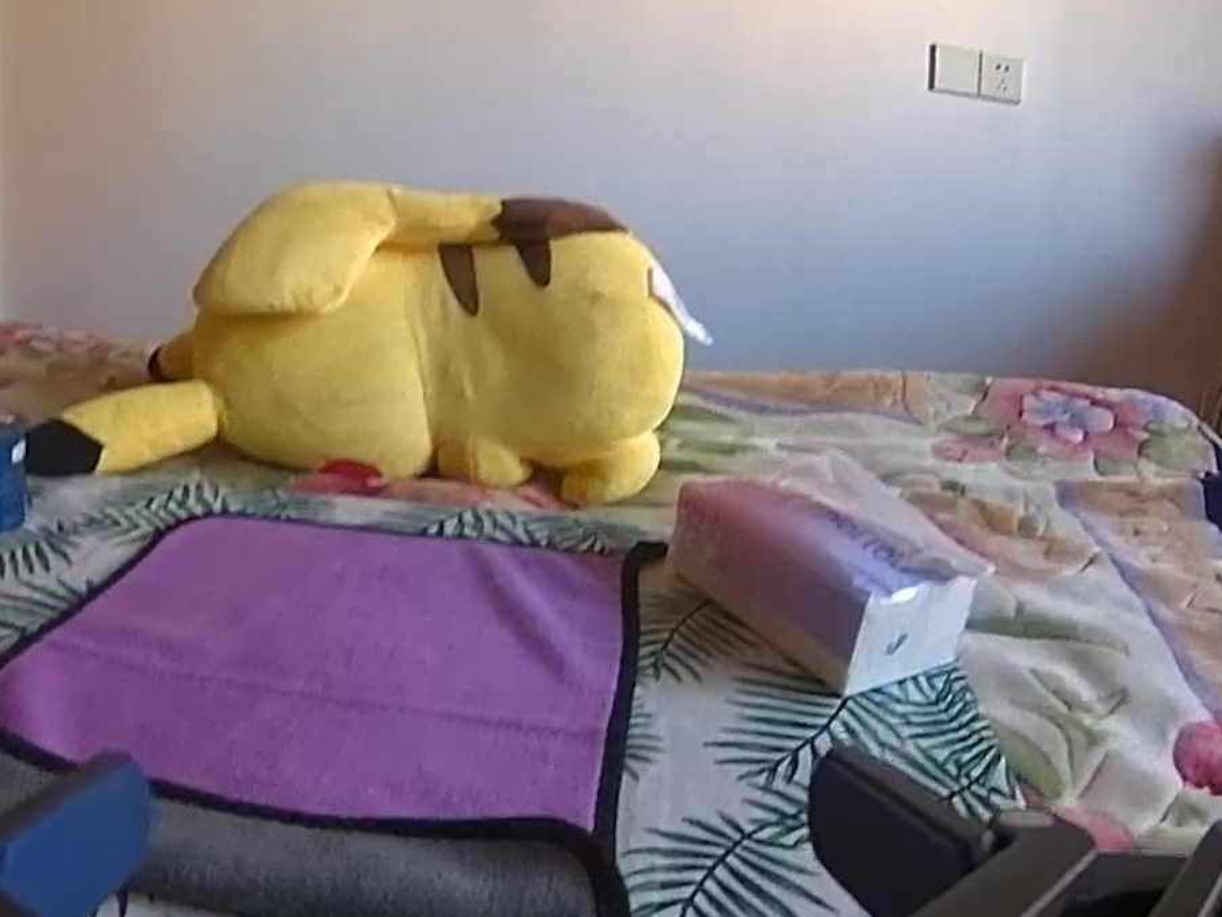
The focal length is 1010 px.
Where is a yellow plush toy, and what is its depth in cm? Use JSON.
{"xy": [481, 339], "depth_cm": 73.6}
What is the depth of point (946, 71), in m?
1.466
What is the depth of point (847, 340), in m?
1.678
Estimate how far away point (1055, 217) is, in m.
1.511
